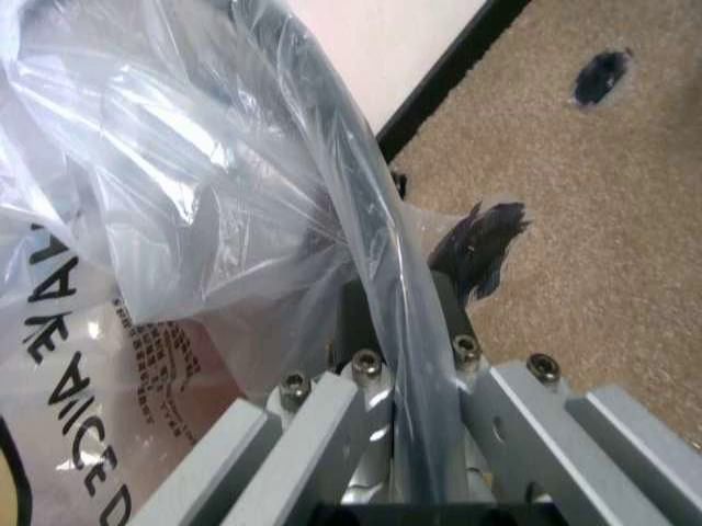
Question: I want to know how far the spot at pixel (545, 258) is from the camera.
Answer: 40.3 cm.

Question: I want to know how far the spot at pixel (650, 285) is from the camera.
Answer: 34.0 cm.

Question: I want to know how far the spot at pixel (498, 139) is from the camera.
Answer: 46.7 cm.

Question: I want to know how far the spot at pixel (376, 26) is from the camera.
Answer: 43.1 cm.

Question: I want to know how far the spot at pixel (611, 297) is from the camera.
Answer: 35.7 cm.

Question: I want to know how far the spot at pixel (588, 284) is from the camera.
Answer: 37.2 cm.

